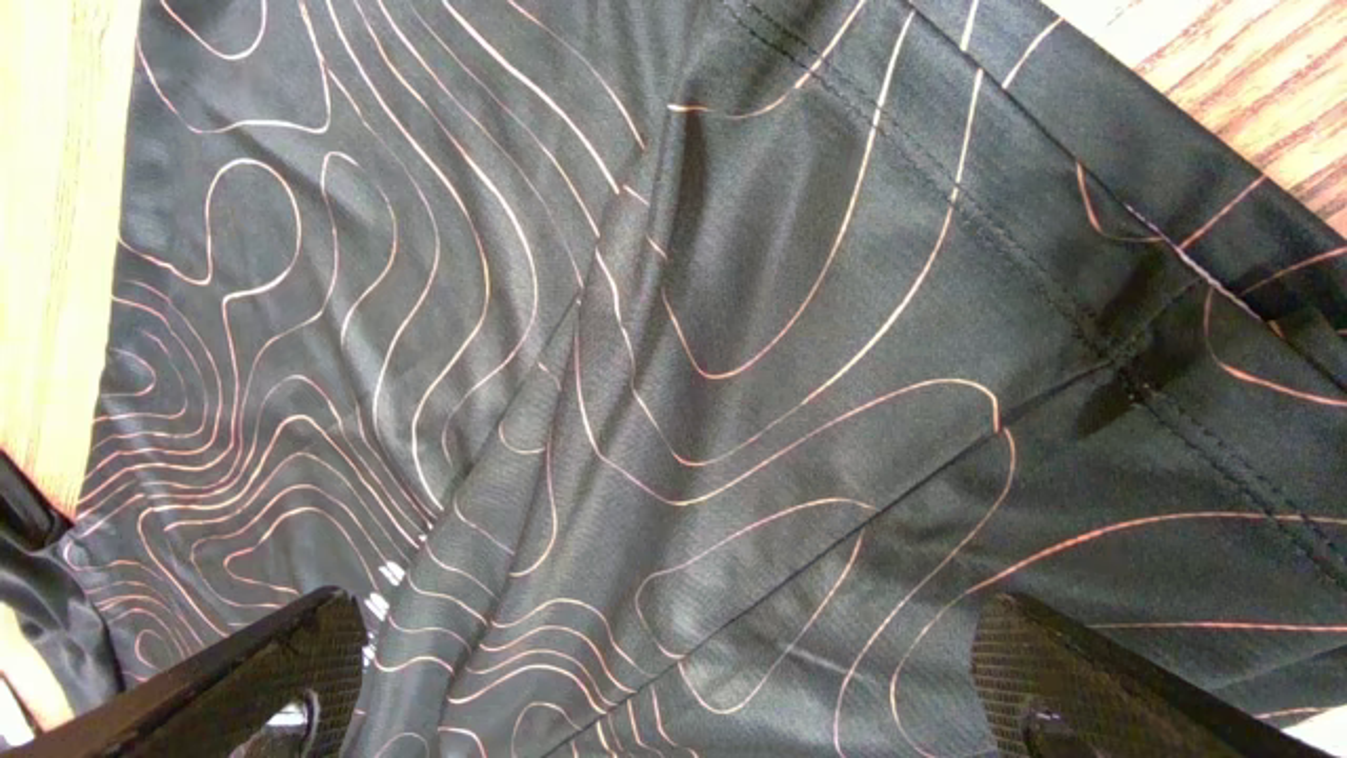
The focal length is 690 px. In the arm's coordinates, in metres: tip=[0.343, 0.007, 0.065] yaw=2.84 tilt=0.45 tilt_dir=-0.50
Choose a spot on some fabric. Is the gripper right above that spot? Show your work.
Fabric: at (699, 333)
Going straight down, the gripper lands at: (807, 429)
Gap right in the picture: about -0.027 m
Gap up in the picture: about 0.020 m
Picture right, in the arm's axes = (cos(yaw), sin(yaw)) = (cos(2.84), sin(2.84)) = (-0.955, 0.297)
Picture up, in the arm's axes = (-sin(yaw), cos(yaw)) = (-0.297, -0.955)
Move = gap right * picture right + gap up * picture up = -0.027 * (-0.955, 0.297) + 0.020 * (-0.297, -0.955) = (0.020, -0.027) m
Goal = tip + move = (0.343, 0.007) + (0.020, -0.027) = (0.363, -0.020) m
Length of the move = sqrt(0.020^2 + (-0.027)^2) = 0.034 m
Lined up (within 0.02 m)? 0.034 >= 0.02, so no
